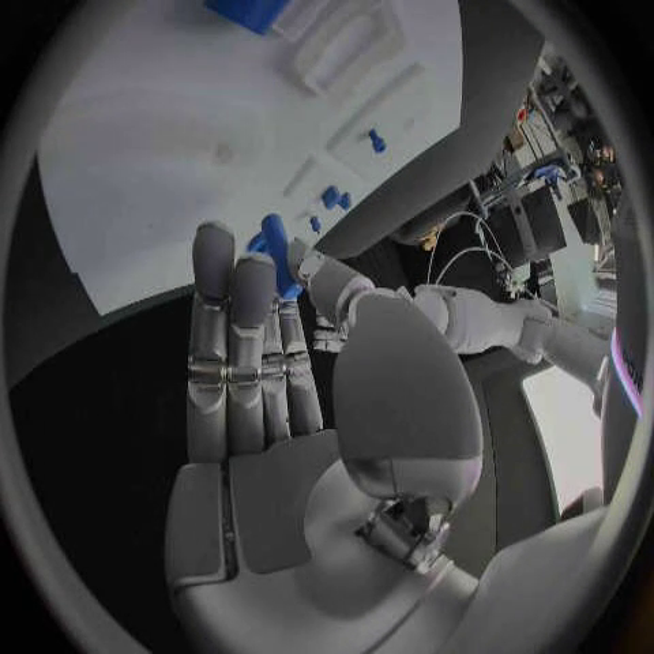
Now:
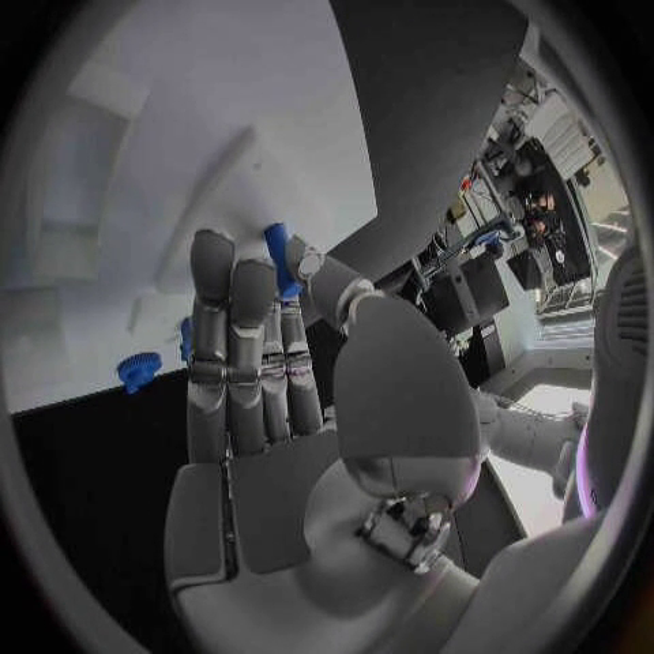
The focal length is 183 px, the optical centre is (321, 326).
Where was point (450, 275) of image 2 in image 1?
[509, 206]
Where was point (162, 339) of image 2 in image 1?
[297, 213]
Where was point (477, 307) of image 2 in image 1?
[535, 241]
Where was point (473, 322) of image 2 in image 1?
[531, 257]
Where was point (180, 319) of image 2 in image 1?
[323, 189]
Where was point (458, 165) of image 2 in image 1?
[513, 97]
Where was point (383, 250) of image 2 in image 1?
[455, 162]
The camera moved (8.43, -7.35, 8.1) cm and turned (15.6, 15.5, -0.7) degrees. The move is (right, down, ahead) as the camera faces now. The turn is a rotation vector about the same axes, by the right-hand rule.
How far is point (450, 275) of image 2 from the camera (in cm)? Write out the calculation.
In image 1: (509, 206)
Lens distortion: too large to triangulate
Depth: about 94.6 cm
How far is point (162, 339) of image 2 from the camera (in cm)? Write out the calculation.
In image 1: (297, 213)
Lens distortion: too large to triangulate
Depth: about 16.2 cm
